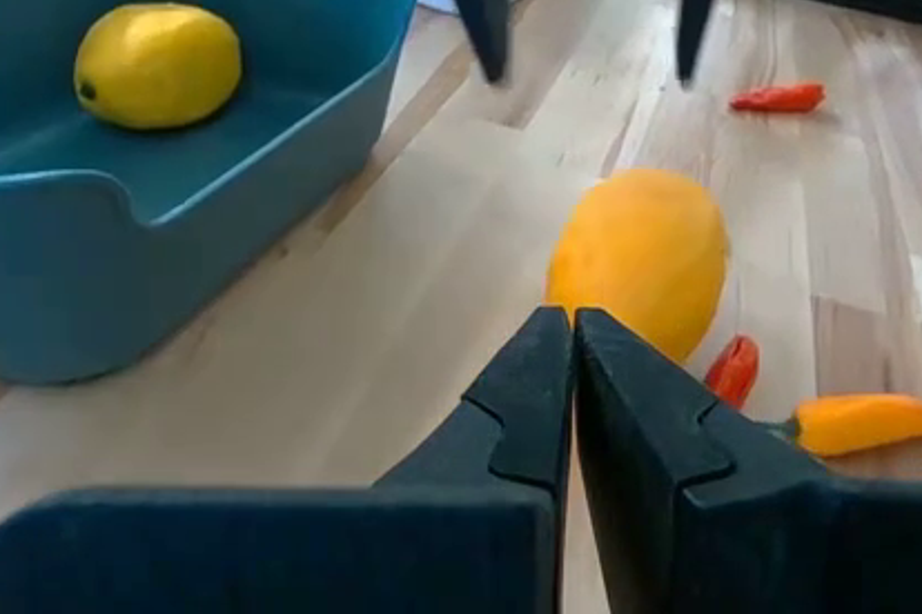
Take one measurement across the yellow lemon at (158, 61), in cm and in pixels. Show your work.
Actual size ≈ 5.0 cm
Opposite edges: (158, 3), (158, 130)
Apparent size = 130 − 3 = 127 px
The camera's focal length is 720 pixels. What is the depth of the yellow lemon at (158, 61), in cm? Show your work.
Depth = focal length × actual size ÷ apparent size = 720 × 5.0 ÷ 127 = 28.3 cm
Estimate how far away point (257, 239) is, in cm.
23.9
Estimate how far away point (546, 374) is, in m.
0.08
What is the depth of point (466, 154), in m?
0.33
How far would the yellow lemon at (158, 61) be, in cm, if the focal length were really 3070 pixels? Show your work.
Depth = focal length × actual size ÷ apparent size = 3070 × 5.0 ÷ 127 = 120.9 cm
